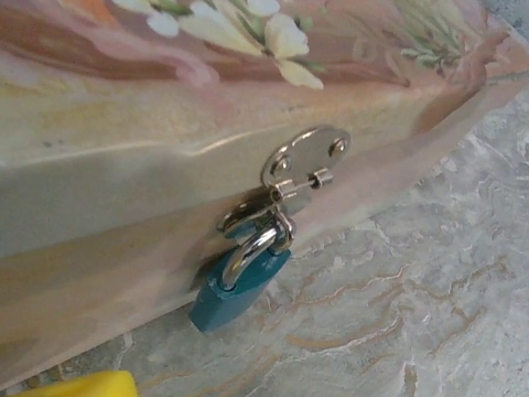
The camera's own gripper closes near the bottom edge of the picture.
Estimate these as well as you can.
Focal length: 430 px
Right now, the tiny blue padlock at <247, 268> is 4 cm from the gripper tips.
